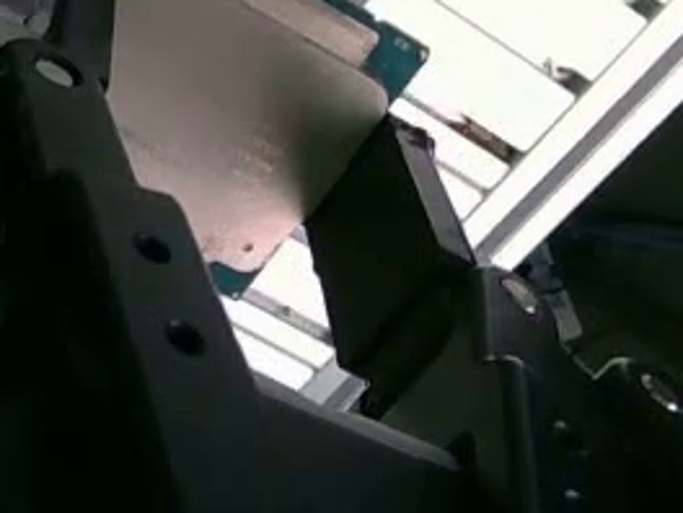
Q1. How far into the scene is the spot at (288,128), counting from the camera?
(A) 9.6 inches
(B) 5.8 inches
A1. B

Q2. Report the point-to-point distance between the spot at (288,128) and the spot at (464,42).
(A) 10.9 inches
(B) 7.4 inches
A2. A

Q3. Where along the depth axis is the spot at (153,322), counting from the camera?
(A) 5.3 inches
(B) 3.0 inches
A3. B

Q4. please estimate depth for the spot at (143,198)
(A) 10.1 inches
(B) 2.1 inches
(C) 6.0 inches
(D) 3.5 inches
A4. D

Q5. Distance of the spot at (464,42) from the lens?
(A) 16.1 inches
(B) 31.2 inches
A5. A

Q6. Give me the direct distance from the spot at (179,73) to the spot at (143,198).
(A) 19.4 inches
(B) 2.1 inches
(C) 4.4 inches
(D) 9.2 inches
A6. B

